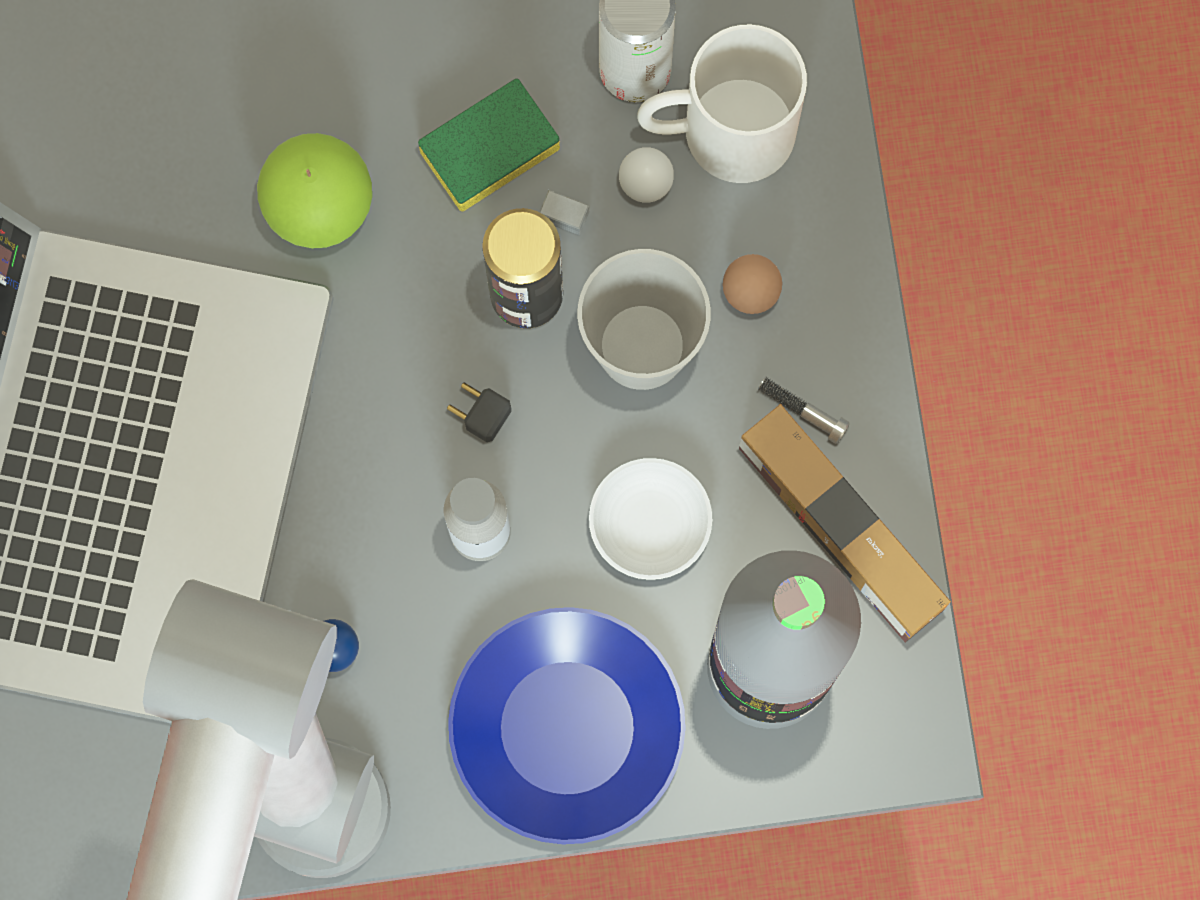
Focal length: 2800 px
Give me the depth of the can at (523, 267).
1.90 m

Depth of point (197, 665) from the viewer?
1.40 m

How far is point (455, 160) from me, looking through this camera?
2.03 m

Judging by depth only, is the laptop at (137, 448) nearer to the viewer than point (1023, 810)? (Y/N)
Y

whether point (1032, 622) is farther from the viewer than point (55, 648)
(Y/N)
Y

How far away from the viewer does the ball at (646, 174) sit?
2.01 m

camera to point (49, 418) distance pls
2.00 m

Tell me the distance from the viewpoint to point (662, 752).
1.95 m

